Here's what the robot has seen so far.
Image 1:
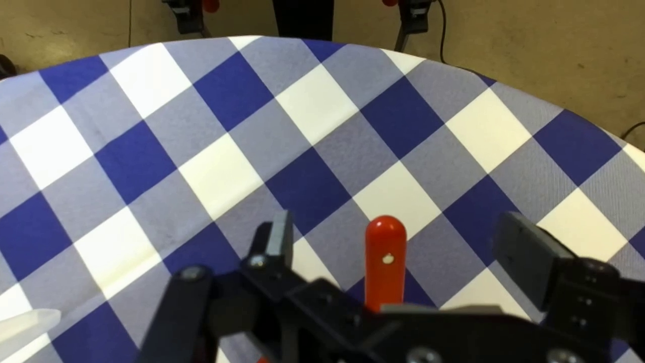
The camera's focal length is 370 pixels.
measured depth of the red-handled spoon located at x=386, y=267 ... 16 cm
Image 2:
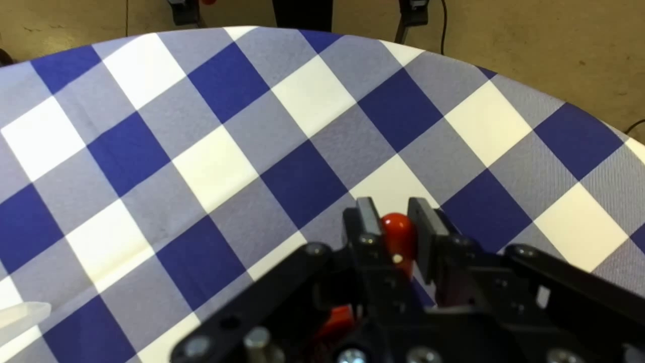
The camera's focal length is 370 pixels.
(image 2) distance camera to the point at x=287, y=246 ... 23 cm
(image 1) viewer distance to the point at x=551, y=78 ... 105 cm
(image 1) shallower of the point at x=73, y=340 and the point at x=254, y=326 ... the point at x=254, y=326
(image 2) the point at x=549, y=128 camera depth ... 24 cm
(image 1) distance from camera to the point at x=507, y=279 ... 23 cm
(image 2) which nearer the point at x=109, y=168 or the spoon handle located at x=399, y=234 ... the spoon handle located at x=399, y=234
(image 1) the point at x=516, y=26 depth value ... 108 cm
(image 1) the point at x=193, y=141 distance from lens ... 25 cm
